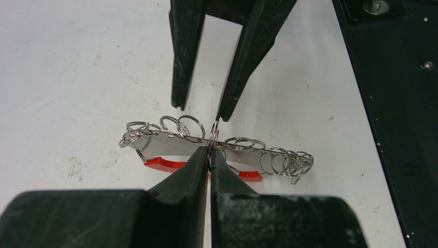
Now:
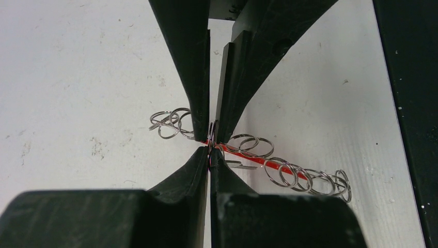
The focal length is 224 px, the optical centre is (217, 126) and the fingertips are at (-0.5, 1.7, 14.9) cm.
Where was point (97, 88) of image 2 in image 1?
[85, 107]
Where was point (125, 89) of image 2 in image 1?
[116, 109]
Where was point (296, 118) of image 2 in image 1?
[288, 147]
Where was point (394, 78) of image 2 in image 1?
[372, 118]
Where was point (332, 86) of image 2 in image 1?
[320, 121]
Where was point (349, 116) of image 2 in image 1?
[336, 148]
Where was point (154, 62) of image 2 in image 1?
[150, 87]
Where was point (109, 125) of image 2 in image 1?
[94, 145]
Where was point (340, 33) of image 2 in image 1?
[324, 78]
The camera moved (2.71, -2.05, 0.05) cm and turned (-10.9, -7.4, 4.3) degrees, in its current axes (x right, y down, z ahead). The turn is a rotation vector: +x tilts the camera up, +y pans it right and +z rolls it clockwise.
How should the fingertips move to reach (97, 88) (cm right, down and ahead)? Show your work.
Match in image 1: (85, 107)
Lens distortion: small
Without the rotation = (85, 107) rotated by (10.9, 7.4, -4.3) degrees = (116, 74)
Disparity in x = 116 - 97 = 19 px
Pixels from centre = 116 - 217 = -101 px
Depth = (focal length · move right - pixels from centre · move ahead) / disparity = (224 · 2.71 - (-101) · 0.05) / 19 = (607.04 - (-5.05)) / 19 = 612.09 / 19 = 32.2 cm
Right of the camera ≈ -17.4 cm
Down from the camera ≈ -5.5 cm
Offset = (right, down, depth) - fingertips = (-17.4, -5.5, 32.2) - (-0.5, 1.7, 14.9) = (-16.9, -7.2, 17.3) cm
If I closed now, would that point be between the fingertips? no
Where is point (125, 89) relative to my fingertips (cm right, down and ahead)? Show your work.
Match in image 1: (116, 109)
Lens distortion: small
Without the rotation = (116, 109) rotated by (10.9, 7.4, -4.3) degrees = (144, 73)
Disparity in x = 144 - 125 = 19 px
Pixels from centre = 144 - 217 = -73 px
Depth = (focal length · move right - pixels from centre · move ahead) / disparity = (224 · 2.71 - (-73) · 0.05) / 19 = (607.04 - (-3.65)) / 19 = 610.69 / 19 = 32.1 cm
Right of the camera = (x - centre x) · depth / focal length = (125 - 217) · 32.1 / 224 = -13.2 cm
Down from the camera = (y - centre y) · depth / focal length = (89 - 126) · 32.1 / 224 = -5.3 cm
Offset = (right, down, depth) - fingertips = (-13.2, -5.3, 32.1) - (-0.5, 1.7, 14.9) = (-12.7, -7.0, 17.2) cm
If I closed now, would that point be between the fingertips? no
